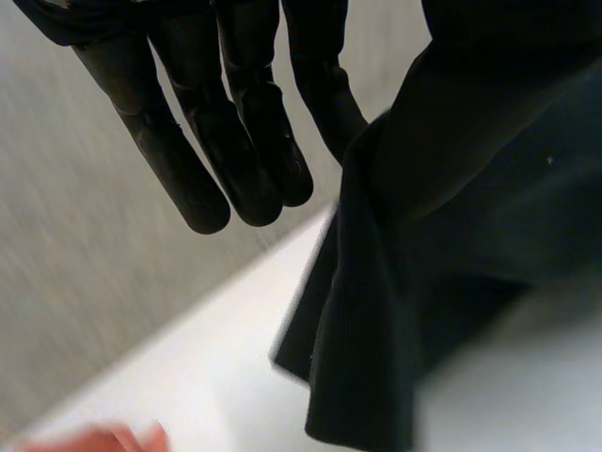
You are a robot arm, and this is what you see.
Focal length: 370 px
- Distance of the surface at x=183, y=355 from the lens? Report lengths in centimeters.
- 51.0 cm
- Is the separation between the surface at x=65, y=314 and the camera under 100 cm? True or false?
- True
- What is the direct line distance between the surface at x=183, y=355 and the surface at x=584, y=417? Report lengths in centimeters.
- 44.5 cm
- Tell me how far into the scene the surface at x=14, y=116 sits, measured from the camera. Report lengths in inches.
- 18.8 in
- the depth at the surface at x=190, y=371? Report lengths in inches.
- 18.4 in
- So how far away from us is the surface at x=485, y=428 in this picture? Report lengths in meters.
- 0.255 m
